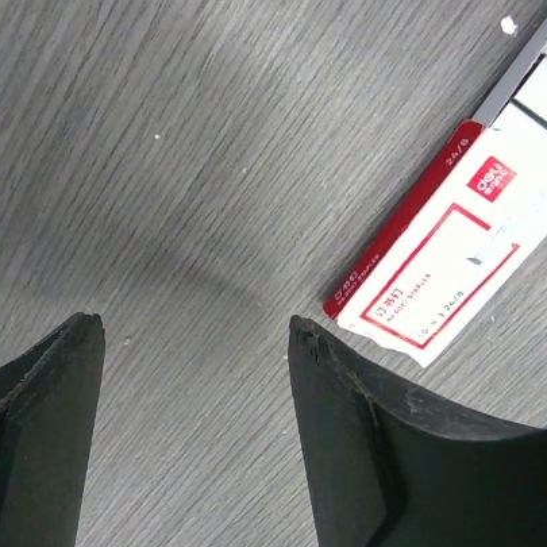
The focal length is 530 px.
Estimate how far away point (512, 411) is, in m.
0.197
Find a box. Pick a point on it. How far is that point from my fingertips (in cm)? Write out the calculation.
Where the fingertips would meet: at (193, 326), depth: about 14.9 cm
Box: at (503, 183), depth: about 14.3 cm
Forward = object depth - fingertip depth = 14.3 - 14.9 = -0.6 cm
Right of the fingertips: about 8.4 cm
Down from the fingertips: about -3.9 cm
Distance = sqrt(forward^2 + right^2 + down^2) = sqrt((-0.6)^2 + 8.4^2 + (-3.9)^2) = 9.3 cm
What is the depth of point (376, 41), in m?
0.136
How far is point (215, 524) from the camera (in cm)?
21.1
